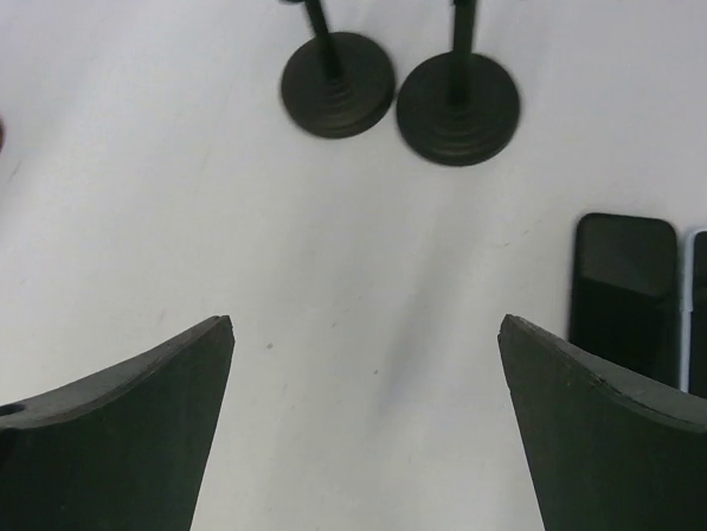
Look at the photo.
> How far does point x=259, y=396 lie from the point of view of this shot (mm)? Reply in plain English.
Point x=259, y=396 has a depth from the camera of 378 millimetres.
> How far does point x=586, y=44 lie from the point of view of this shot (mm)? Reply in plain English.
Point x=586, y=44 has a depth from the camera of 417 millimetres.
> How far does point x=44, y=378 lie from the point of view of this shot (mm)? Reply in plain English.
Point x=44, y=378 has a depth from the camera of 415 millimetres.
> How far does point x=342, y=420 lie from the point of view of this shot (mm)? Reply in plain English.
Point x=342, y=420 has a depth from the camera of 362 millimetres.
